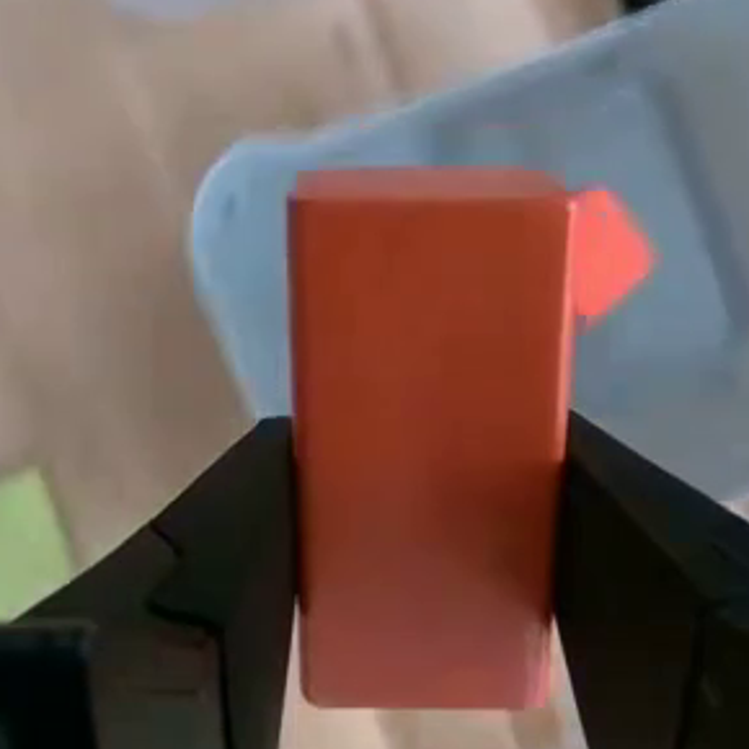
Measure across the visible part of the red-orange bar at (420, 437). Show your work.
Physical size ~ 2.8 cm
Edge pixels: (298, 437), (564, 437)
Apparent size = 564 - 298 = 266 px
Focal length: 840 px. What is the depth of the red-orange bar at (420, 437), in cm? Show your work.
Depth = focal length * physical size / apparent size = 840 * 2.8 / 266 = 8.8 cm
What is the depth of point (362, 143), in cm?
28.9
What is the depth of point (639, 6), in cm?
32.0
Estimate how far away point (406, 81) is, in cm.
31.0
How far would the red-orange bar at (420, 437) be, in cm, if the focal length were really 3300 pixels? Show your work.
Depth = focal length * physical size / apparent size = 3300 * 2.8 / 266 = 34.7 cm
